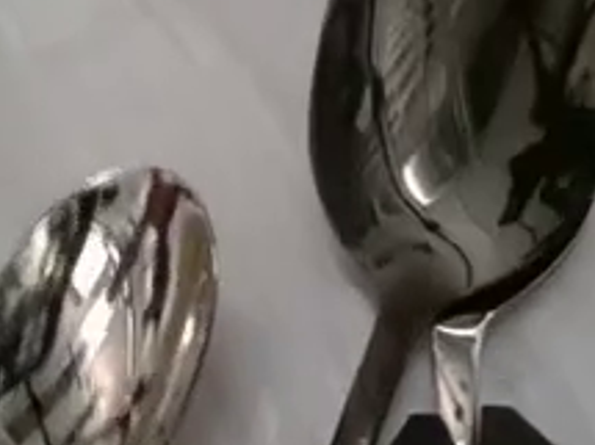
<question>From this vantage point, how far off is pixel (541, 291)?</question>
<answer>117 mm</answer>
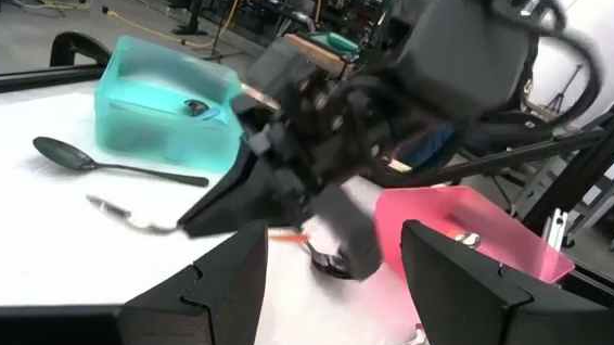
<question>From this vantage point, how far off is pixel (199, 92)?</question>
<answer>611 mm</answer>
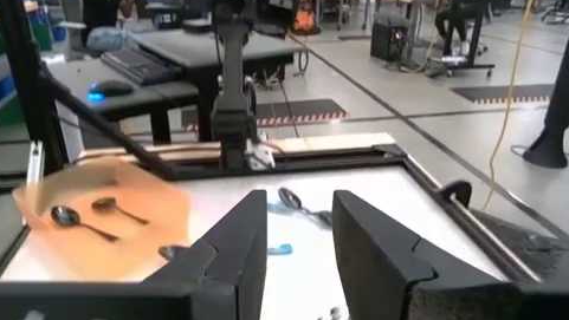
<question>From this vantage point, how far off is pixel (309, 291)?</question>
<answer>539 mm</answer>
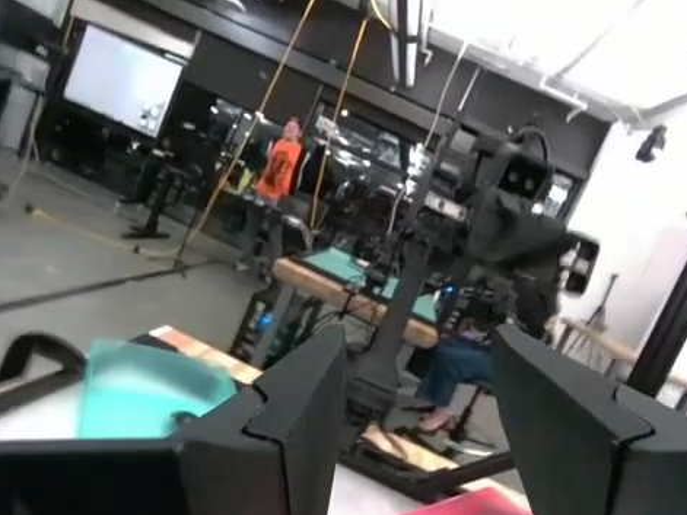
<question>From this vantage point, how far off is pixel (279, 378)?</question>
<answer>78 mm</answer>
